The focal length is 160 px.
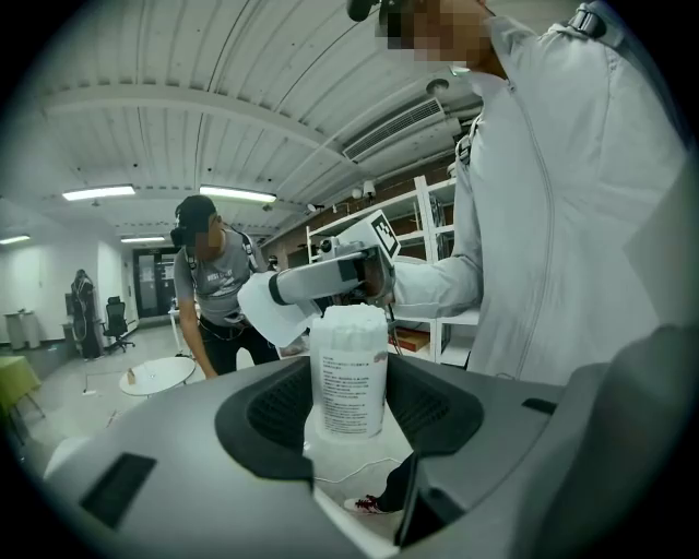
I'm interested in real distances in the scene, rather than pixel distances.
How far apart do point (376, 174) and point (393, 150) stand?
637 millimetres

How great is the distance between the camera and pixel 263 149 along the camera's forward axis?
189.4 cm

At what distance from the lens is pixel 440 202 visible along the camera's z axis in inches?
74.56

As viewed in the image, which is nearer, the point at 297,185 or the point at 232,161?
the point at 232,161

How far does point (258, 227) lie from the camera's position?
5.05 m

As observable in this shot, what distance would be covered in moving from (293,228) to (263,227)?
50.91 inches

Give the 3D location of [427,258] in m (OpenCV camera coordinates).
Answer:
(0.812, -0.178, 1.573)

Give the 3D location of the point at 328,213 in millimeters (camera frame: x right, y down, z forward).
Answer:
(-448, -1462, 3716)

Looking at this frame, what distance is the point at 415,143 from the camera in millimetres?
1707

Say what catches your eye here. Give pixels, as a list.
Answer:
- container (351, 371)

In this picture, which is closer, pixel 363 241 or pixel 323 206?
pixel 363 241

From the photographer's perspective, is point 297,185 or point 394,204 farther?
point 297,185

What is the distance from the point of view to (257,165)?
2.21 m

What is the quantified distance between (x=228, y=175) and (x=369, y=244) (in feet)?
11.04

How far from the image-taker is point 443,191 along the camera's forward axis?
1539 millimetres

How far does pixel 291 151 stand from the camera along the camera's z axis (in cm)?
207.8

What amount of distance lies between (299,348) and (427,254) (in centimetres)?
229.1

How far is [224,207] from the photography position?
334.1 cm
